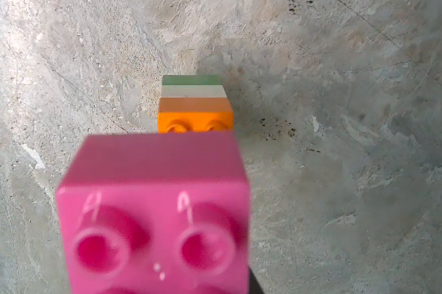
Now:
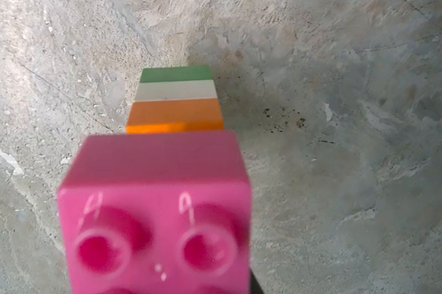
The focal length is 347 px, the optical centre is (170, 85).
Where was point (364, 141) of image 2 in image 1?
[346, 151]
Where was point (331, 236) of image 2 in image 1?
[317, 239]
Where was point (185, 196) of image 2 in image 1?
moved
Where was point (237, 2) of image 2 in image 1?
[241, 26]
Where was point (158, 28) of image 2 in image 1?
[173, 44]
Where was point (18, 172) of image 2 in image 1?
[40, 166]
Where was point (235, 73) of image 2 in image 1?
[236, 86]
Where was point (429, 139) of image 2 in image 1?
[401, 152]
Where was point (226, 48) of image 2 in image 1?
[229, 64]
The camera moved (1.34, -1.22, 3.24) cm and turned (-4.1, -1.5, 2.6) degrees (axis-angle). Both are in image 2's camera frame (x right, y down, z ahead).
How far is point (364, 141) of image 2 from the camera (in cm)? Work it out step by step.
In image 1: (346, 151)
Lens distortion: small
Without the rotation = (346, 151) rotated by (4.1, 1.5, -2.6) degrees = (358, 118)
Parallax in y = 118 - 141 = -23 px
Pixels from centre = 118 - 85 = 33 px
Depth = (focal length × move down - pixels from centre × move ahead) / parallax = (347 × (-1.22) - 33 × 3.24) / (-23) = (-423.34 - 106.92) / (-23) = -530.26 / (-23) = 23.1 cm
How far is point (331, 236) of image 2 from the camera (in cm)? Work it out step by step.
In image 1: (317, 239)
Lens distortion: small, but non-square pixels can throw off triangulation
Estimated depth ≈ 24.7 cm
